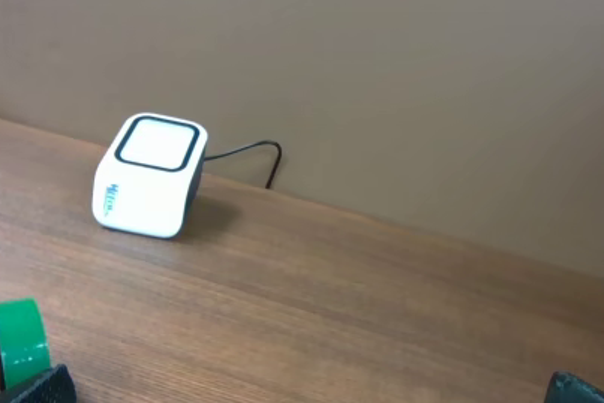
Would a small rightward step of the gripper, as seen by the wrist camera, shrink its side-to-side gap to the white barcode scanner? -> No
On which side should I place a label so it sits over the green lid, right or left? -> Left
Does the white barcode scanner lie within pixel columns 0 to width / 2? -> Yes
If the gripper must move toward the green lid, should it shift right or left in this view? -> Left
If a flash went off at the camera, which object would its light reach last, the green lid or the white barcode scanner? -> The white barcode scanner
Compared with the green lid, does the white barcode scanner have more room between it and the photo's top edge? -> No
